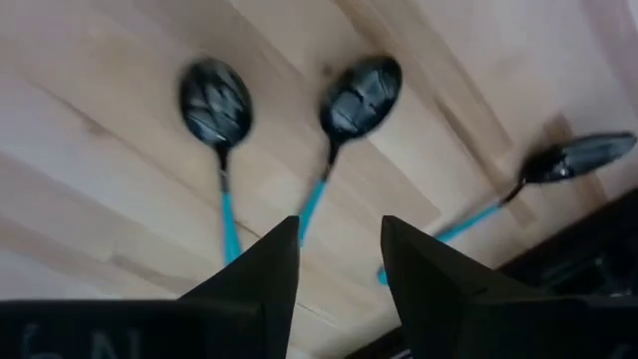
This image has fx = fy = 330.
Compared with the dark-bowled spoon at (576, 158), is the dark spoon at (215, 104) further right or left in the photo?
left
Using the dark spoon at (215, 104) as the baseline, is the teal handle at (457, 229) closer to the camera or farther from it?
farther
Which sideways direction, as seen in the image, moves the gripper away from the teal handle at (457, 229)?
left
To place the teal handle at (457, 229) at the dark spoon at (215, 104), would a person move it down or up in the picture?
up
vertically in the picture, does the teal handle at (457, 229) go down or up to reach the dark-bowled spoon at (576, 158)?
up
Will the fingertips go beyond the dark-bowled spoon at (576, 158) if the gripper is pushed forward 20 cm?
yes
